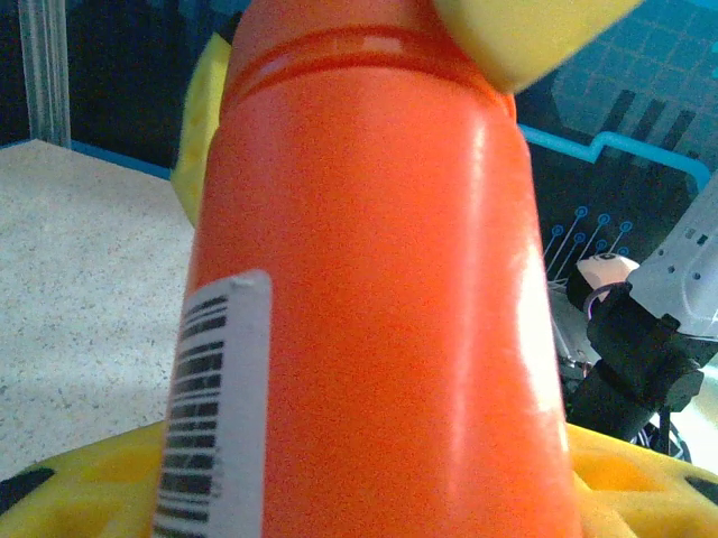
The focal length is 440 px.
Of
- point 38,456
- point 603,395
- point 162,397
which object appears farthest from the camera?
point 603,395

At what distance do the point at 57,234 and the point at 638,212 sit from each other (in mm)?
765

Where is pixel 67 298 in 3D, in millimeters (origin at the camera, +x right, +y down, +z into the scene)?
(-259, 27, 385)

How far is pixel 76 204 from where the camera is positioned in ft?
1.69

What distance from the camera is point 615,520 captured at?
48 millimetres

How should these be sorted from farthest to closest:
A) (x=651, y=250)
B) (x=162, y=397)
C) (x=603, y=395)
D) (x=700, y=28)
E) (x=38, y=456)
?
(x=651, y=250) → (x=700, y=28) → (x=603, y=395) → (x=162, y=397) → (x=38, y=456)

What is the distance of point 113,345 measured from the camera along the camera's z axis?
355 mm

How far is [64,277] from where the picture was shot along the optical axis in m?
0.41

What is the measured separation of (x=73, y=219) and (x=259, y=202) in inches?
21.32

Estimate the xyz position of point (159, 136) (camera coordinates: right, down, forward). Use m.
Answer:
(-0.306, -0.204, 0.668)

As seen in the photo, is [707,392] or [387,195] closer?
[387,195]

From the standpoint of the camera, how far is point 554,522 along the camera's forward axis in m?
0.04

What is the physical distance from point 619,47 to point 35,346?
710 mm

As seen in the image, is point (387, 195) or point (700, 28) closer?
point (387, 195)

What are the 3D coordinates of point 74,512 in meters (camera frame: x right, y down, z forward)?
(-0.036, 0.031, 0.055)

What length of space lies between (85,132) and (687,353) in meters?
0.81

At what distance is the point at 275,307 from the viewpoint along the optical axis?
0.147 ft

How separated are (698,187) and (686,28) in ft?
0.72

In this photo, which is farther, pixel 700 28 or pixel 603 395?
pixel 700 28

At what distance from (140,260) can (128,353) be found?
0.14 metres

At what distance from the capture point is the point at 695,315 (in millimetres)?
325

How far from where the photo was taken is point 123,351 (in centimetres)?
35.4

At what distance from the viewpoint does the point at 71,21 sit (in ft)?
1.97
